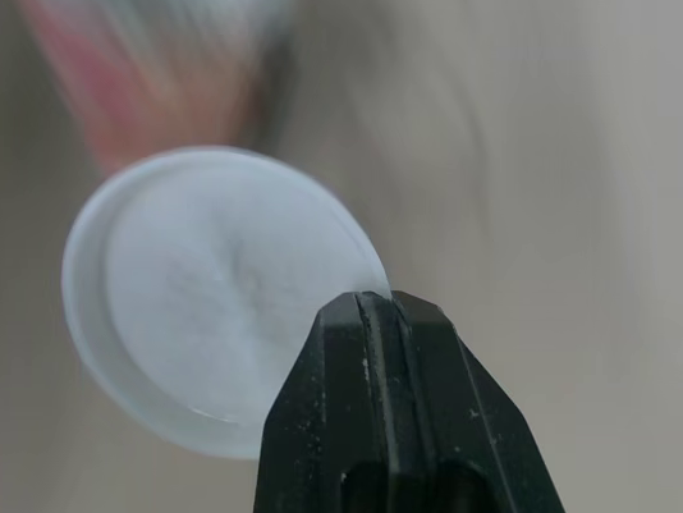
Query: When you look at this picture and think about how far things are from the camera, which would you say is nearer, the spot at pixel (399,427) or the lid at (209,293)?
Options: the lid at (209,293) | the spot at pixel (399,427)
Result: the spot at pixel (399,427)
Query: From where this photo was taken, how far away is the spot at pixel (115,288)?
Options: 6.6 cm | 3.9 cm | 11.2 cm
Result: 11.2 cm
Query: I need to know which is nearer the camera, the spot at pixel (244,215) or the spot at pixel (315,415).
Options: the spot at pixel (315,415) | the spot at pixel (244,215)
Result: the spot at pixel (315,415)
Query: Find out if the spot at pixel (290,200) is farther than 30 cm from the camera
Options: No | Yes
Result: No
